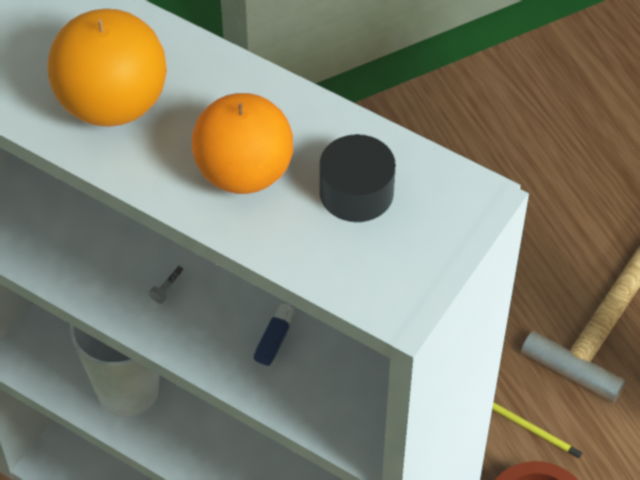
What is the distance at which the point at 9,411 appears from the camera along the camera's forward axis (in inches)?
66.12

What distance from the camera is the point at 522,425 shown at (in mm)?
1792

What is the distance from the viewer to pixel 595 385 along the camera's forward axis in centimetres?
180.1

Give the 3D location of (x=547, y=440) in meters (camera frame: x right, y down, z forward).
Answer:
(0.234, 0.206, 1.783)

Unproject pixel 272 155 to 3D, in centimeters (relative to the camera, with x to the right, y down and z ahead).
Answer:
(-3.1, -5.5, 113.2)

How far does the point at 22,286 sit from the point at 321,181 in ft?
1.11

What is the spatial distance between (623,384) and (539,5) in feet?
5.07

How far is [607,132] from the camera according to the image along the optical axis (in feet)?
6.61

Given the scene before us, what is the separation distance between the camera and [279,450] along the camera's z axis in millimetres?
1529

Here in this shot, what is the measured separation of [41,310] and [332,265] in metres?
0.54

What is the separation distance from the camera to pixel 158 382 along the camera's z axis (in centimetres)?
153.9

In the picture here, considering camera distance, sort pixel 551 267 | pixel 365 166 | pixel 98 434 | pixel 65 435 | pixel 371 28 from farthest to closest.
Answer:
pixel 371 28, pixel 551 267, pixel 65 435, pixel 98 434, pixel 365 166

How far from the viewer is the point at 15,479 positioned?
1756 mm

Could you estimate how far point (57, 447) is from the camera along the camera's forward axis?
176.3 cm

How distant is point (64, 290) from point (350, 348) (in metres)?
0.23

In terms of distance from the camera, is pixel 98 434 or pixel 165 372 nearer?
pixel 165 372

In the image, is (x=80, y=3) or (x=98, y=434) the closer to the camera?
(x=80, y=3)

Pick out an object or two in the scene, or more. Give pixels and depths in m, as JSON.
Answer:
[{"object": "hammer", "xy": [590, 340], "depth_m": 1.826}, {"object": "bolt", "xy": [161, 291], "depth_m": 1.359}]
